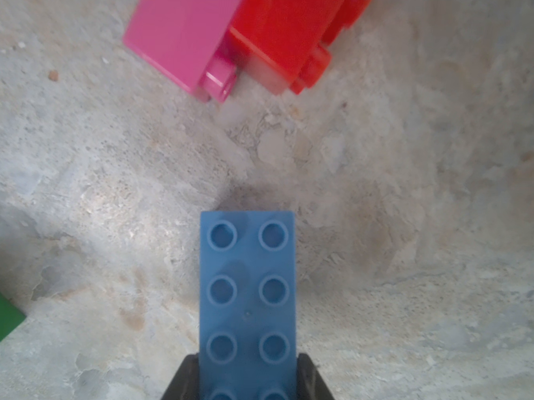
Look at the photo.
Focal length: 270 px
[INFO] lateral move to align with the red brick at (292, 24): right by 1.0 centimeters
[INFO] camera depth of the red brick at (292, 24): 6.3 centimeters
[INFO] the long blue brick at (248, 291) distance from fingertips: 2.5 centimeters
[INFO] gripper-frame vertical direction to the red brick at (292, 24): up
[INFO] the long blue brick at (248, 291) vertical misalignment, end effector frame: up by 2.4 centimeters
